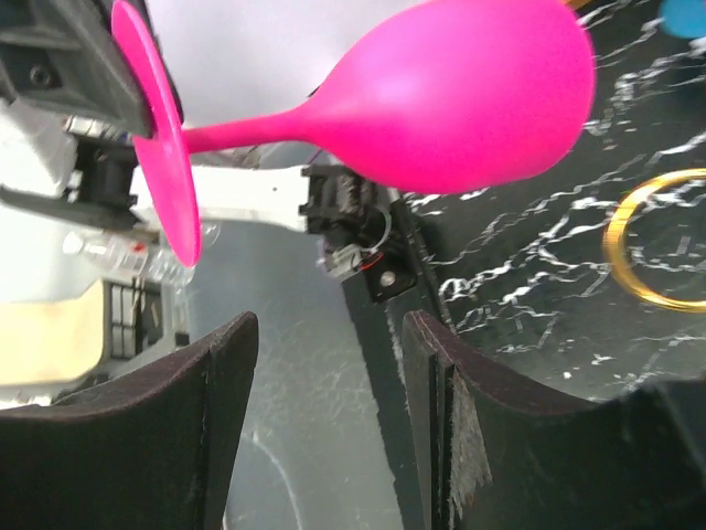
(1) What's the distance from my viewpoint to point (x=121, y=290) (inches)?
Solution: around 85.7 inches
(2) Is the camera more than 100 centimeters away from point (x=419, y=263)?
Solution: no
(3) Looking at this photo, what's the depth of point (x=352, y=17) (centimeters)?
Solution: around 64.5 centimeters
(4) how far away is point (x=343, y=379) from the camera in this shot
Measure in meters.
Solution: around 0.589 meters
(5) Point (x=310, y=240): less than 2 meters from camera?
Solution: yes
